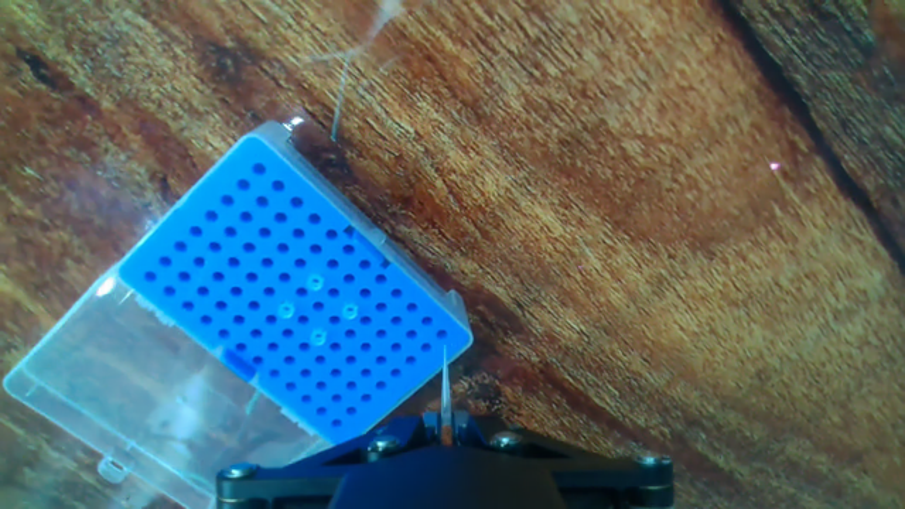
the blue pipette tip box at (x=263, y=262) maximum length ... 12.2 centimeters
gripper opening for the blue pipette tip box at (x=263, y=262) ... 8.5 centimeters
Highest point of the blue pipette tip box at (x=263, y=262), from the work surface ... 3.5 centimeters
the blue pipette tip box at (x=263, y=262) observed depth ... 25.2 centimeters
